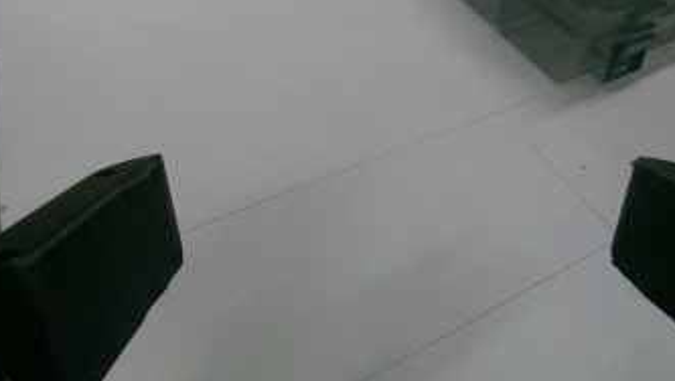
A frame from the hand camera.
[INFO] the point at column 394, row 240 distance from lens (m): 0.20
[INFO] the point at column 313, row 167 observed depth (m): 0.23
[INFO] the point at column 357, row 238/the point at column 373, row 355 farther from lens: point at column 357, row 238
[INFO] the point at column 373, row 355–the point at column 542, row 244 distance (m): 0.09
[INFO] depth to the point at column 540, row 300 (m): 0.18
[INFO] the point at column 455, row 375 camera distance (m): 0.16
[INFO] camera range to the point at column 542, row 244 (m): 0.20
